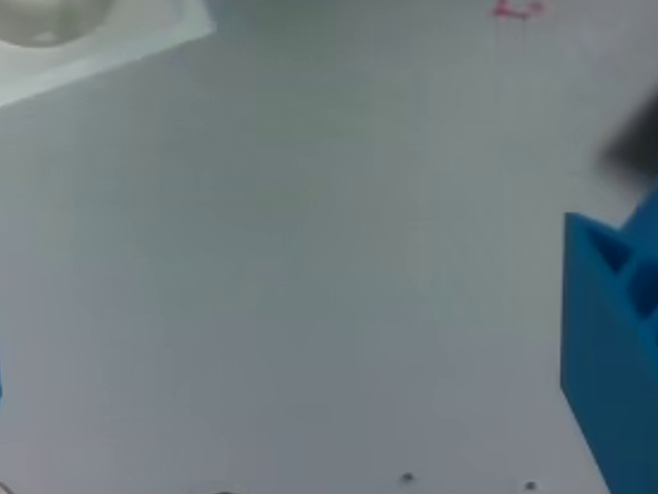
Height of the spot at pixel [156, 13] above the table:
4.9 cm.
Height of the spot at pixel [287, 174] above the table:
0.0 cm.
